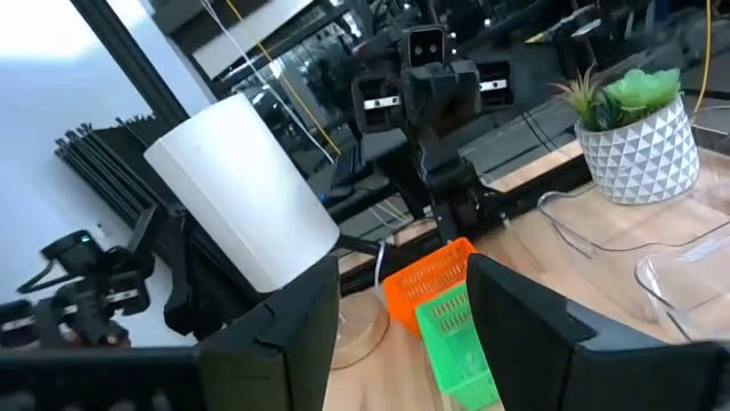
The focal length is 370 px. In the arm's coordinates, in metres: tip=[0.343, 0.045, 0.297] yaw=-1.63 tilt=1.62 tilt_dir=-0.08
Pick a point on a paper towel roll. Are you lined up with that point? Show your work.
Paper towel roll: pixel (246, 195)
Going straight down, the gripper lands: below the picture
Offset right in the picture ≈ -0.193 m
Offset up in the picture ≈ 0.361 m
Picture right, in the arm's axes = (cos(yaw), sin(yaw)) = (cos(-1.63), sin(-1.63)) = (-0.059, -0.998)
Picture up, in the arm's axes = (-sin(yaw), cos(yaw)) = (0.998, -0.059)
Move = offset right × picture right + offset up × picture up = -0.193 × (-0.059, -0.998) + 0.361 × (0.998, -0.059) = (0.372, 0.171) m
Target = tip + move = (0.343, 0.045) + (0.372, 0.171) = (0.715, 0.216) m
Distance to move = √(0.372² + 0.171²) = 0.409 m
Lined up (within 0.02 m)? 0.409 ≥ 0.02, so no
